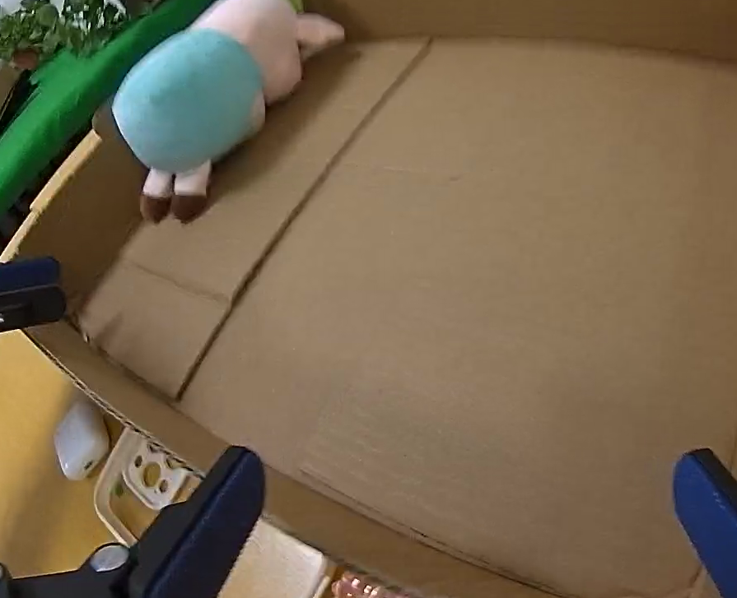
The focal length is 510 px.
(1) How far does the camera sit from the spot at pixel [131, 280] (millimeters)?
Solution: The depth is 334 mm.
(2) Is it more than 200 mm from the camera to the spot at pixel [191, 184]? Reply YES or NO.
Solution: YES
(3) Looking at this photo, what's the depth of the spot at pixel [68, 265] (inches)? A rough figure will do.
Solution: The spot at pixel [68, 265] sits about 14 in away.
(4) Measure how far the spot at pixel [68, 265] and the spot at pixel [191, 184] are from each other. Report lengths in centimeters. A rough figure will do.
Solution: Around 12 cm.
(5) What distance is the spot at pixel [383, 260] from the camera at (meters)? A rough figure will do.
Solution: The spot at pixel [383, 260] sits about 0.25 m away.
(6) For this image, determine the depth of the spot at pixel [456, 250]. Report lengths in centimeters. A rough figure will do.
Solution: About 24 cm.
